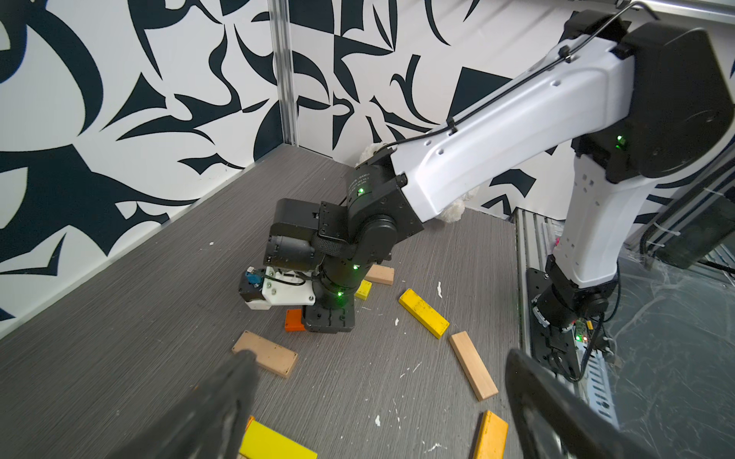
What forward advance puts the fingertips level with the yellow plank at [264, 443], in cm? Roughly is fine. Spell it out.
ten centimetres

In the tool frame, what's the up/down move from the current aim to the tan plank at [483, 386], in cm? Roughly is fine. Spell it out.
down twenty-nine centimetres

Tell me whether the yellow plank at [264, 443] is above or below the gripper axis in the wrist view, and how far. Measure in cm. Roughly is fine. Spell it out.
down twenty-seven centimetres

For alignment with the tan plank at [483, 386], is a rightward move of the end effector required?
yep

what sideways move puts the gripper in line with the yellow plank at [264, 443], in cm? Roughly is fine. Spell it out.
left thirteen centimetres

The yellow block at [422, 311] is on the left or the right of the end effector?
right

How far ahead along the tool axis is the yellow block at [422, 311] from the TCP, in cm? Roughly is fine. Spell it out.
twenty-seven centimetres

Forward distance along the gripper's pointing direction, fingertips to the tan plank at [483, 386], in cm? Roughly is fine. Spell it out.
seventeen centimetres

